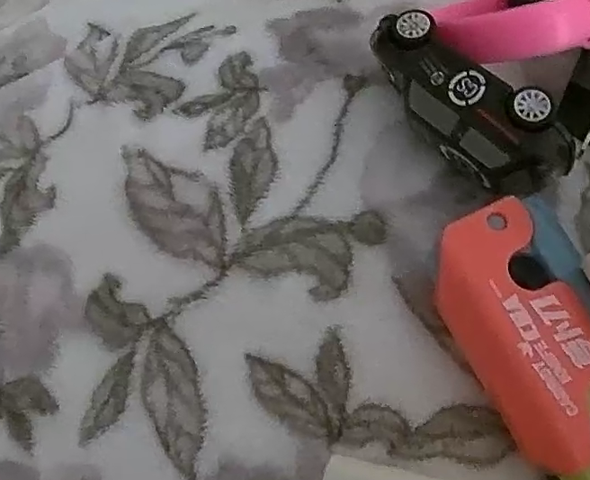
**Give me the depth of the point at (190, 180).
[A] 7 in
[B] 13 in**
A

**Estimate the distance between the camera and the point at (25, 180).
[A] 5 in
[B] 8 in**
B

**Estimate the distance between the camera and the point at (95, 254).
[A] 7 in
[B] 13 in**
A

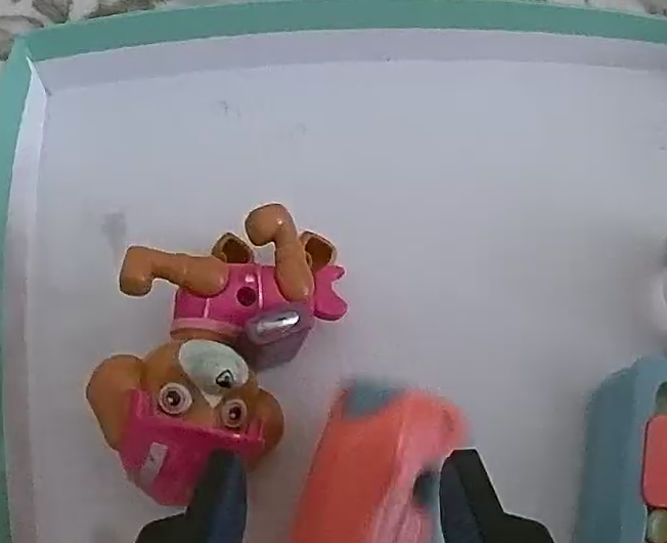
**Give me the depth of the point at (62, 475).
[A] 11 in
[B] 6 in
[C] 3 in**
B

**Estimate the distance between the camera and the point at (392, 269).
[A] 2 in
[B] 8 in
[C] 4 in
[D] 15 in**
B

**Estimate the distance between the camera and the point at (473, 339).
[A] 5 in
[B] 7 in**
B

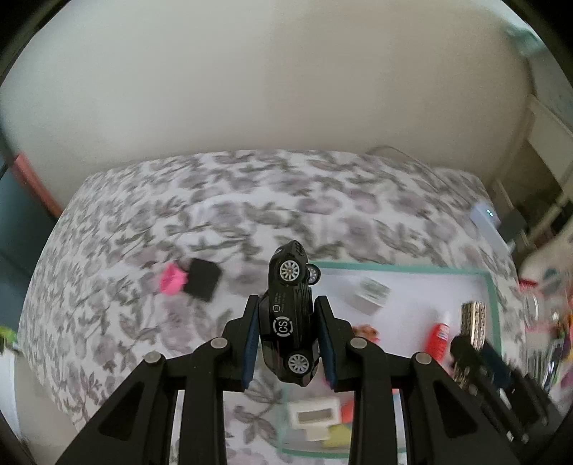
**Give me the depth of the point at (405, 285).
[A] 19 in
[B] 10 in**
B

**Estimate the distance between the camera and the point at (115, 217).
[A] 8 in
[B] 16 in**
B

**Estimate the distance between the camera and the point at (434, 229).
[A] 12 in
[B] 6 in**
A

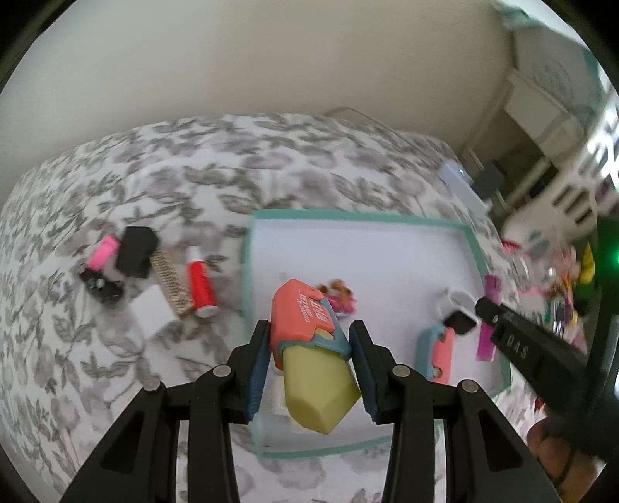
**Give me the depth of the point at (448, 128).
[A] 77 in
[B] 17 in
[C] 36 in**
B

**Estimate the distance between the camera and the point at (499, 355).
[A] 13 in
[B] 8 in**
B

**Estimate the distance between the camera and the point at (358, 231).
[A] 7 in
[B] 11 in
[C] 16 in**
B

